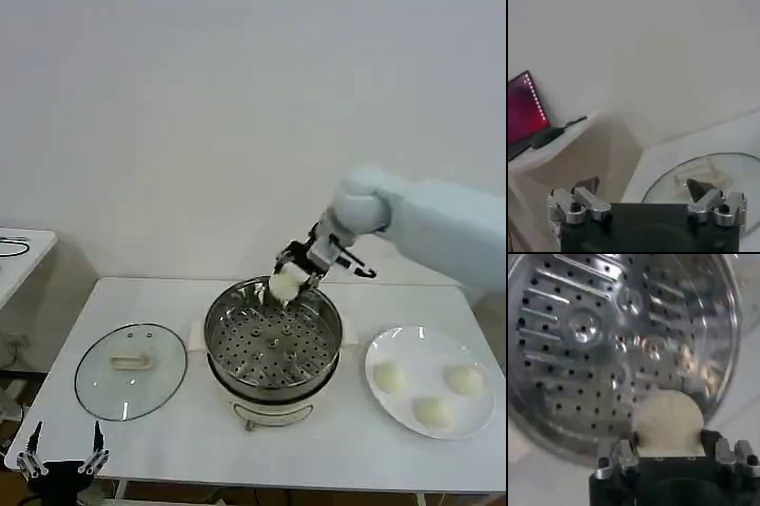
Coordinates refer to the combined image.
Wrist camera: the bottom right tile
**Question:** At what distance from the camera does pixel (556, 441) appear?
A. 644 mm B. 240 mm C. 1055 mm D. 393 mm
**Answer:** B

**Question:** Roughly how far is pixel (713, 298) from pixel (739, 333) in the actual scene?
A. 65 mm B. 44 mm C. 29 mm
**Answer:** A

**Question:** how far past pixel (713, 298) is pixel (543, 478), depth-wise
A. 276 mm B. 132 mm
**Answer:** B

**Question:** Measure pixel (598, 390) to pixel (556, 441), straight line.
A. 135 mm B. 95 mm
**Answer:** B

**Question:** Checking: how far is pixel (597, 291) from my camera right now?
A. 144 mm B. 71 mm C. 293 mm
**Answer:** C

